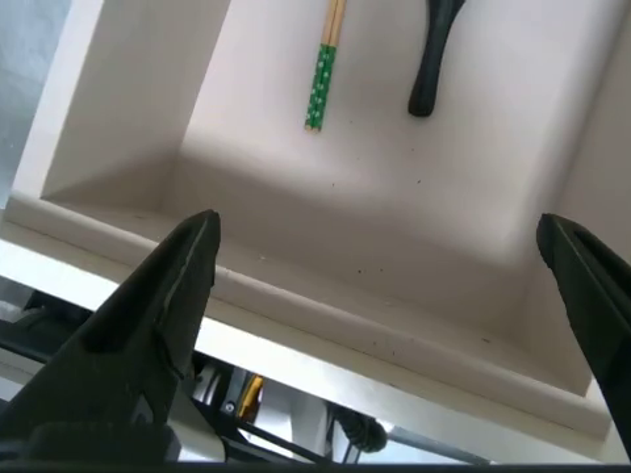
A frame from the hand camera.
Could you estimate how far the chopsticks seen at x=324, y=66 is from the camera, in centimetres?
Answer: 39 centimetres
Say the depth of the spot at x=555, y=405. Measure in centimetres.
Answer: 23 centimetres
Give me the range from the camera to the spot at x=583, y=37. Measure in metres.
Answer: 0.36 metres
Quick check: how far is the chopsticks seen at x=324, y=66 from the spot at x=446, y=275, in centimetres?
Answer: 22 centimetres
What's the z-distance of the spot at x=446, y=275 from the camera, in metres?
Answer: 0.38 metres
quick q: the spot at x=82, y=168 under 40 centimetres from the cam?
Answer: Yep
